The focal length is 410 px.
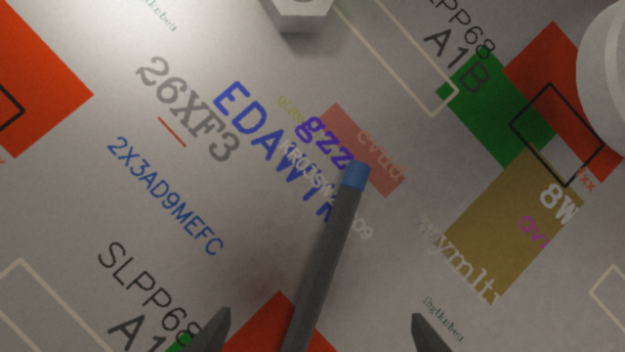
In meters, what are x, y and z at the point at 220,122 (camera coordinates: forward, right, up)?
(0.177, -0.040, 0.023)

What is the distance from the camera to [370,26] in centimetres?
19.1

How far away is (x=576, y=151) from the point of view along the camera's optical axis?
202mm

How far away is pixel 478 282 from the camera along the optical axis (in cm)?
18.9

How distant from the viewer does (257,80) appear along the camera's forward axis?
0.594ft

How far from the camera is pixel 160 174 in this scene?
0.172 m

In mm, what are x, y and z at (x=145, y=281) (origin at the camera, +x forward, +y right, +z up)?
(168, -69, -43)

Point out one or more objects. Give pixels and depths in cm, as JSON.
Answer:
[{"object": "pencil", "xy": [326, 257], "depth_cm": 17.0}]

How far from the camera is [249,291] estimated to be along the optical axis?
17.4 centimetres

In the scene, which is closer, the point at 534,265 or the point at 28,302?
the point at 28,302

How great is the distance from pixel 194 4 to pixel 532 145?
0.172 metres

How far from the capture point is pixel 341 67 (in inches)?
7.37

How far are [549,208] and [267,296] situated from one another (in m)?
0.141

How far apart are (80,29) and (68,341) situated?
0.128m

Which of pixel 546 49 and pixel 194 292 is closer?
pixel 194 292

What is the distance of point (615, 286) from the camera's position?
20.0 centimetres

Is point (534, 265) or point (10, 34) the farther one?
point (534, 265)

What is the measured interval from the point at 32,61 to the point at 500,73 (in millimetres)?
210
